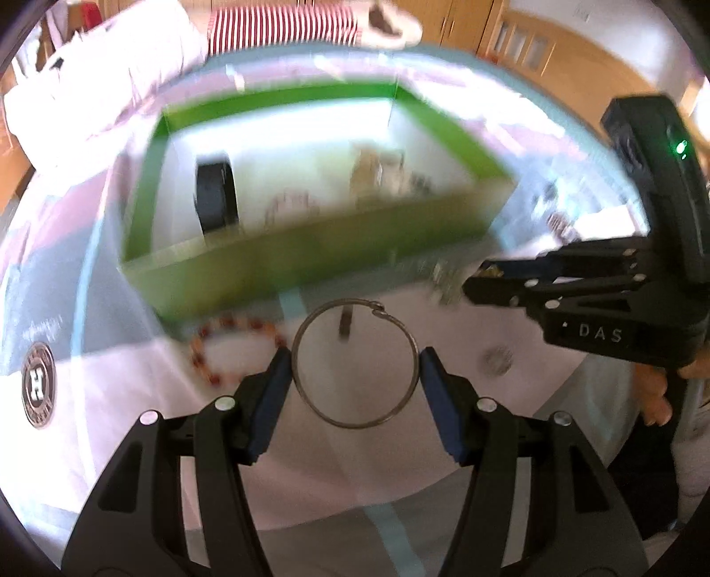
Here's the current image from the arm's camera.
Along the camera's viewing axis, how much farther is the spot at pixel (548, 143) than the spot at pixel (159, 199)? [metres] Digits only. 0.255
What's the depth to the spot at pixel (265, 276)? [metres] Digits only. 0.153
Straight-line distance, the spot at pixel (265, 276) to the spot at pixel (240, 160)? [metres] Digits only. 0.167
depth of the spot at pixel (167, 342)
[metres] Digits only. 0.142
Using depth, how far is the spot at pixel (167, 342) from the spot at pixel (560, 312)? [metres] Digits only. 0.212
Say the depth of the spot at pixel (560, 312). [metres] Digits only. 0.086
